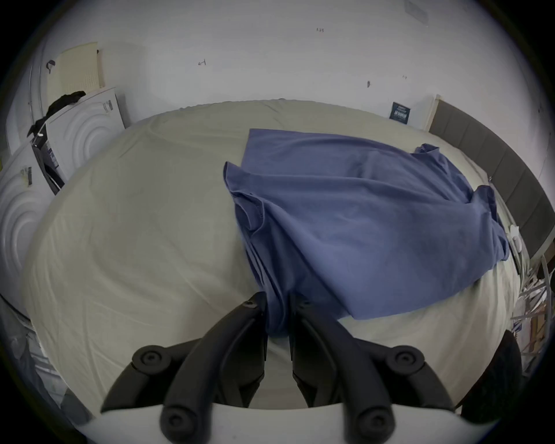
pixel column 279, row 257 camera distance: 12 cm
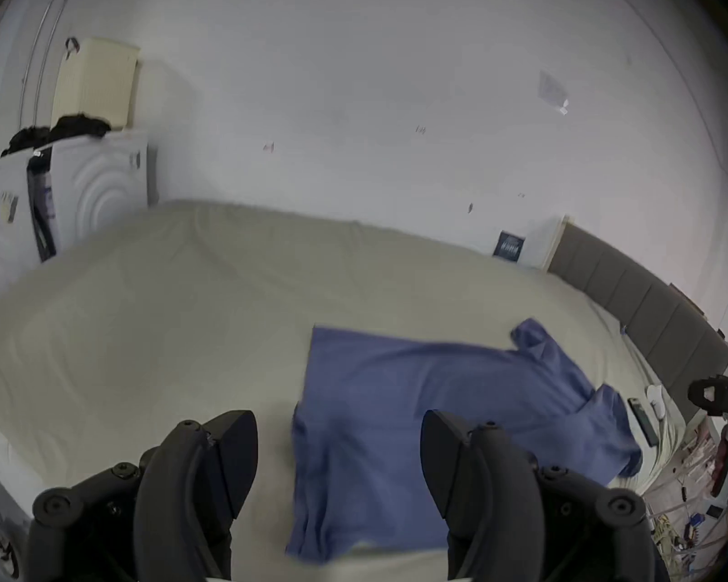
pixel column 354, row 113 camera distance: 94 cm
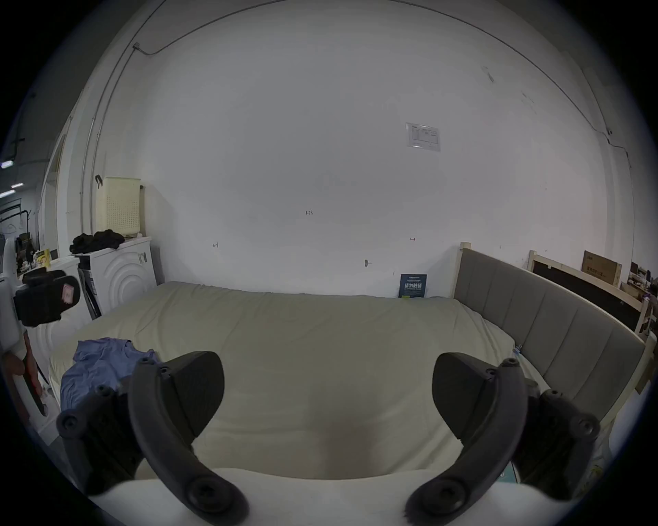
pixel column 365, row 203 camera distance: 105 cm
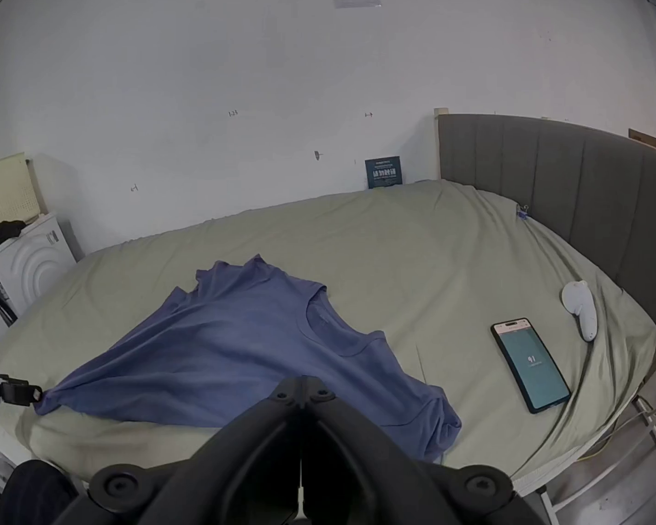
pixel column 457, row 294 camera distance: 45 cm
